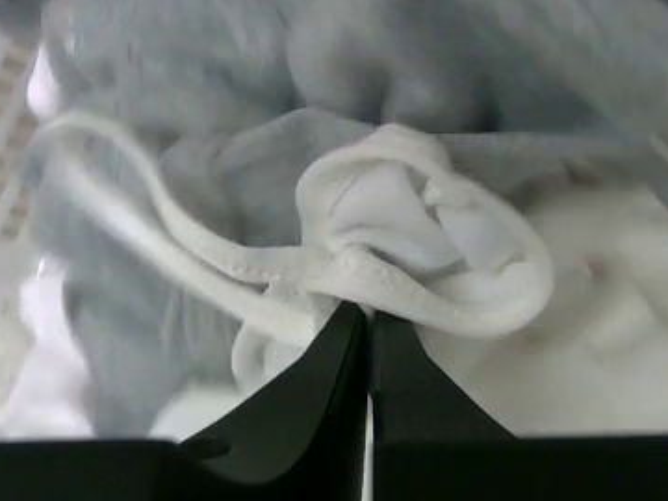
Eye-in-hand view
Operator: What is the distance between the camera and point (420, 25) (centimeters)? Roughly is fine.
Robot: 14 cm
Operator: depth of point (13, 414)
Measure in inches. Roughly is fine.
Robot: 10 in
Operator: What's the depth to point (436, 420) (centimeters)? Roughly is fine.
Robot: 8 cm
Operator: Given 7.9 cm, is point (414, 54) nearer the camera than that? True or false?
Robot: false
